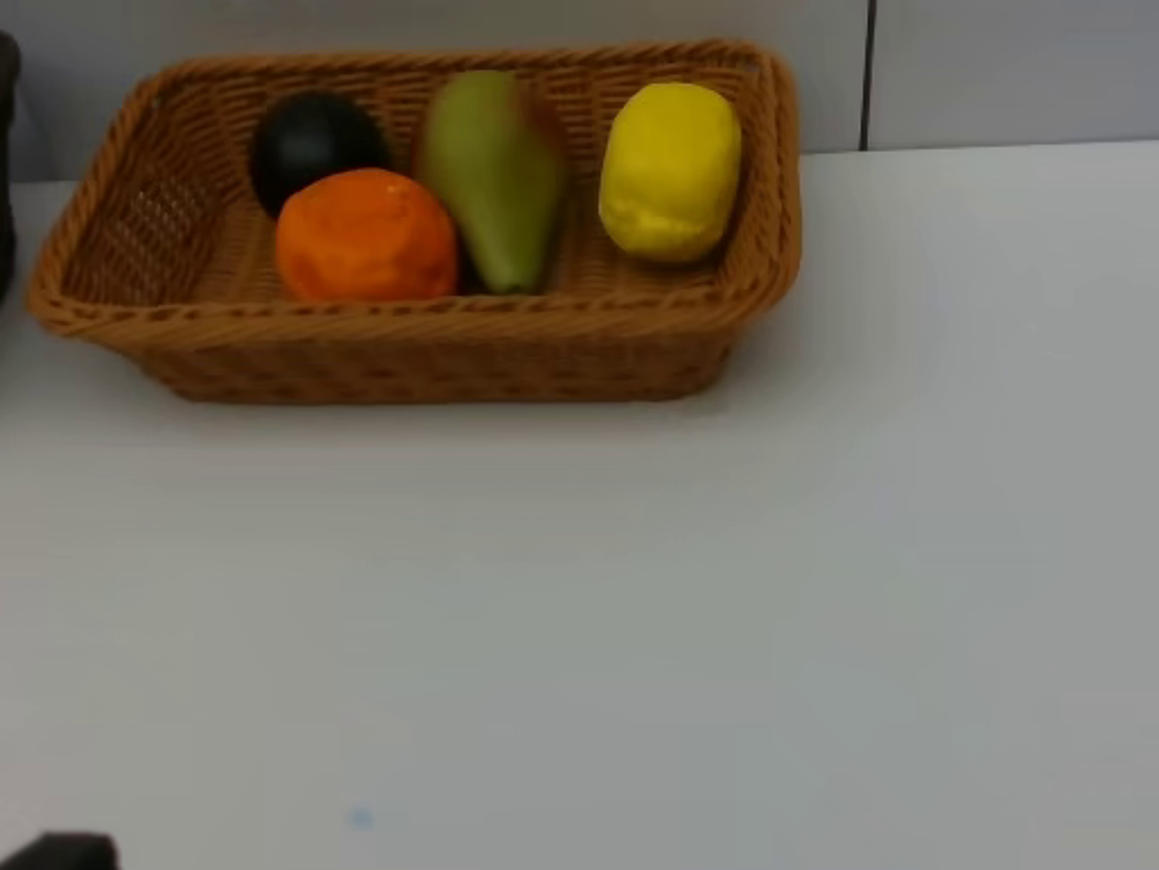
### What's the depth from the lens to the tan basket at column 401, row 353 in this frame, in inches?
approx. 20.4 in

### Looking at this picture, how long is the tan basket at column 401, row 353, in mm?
approx. 293 mm

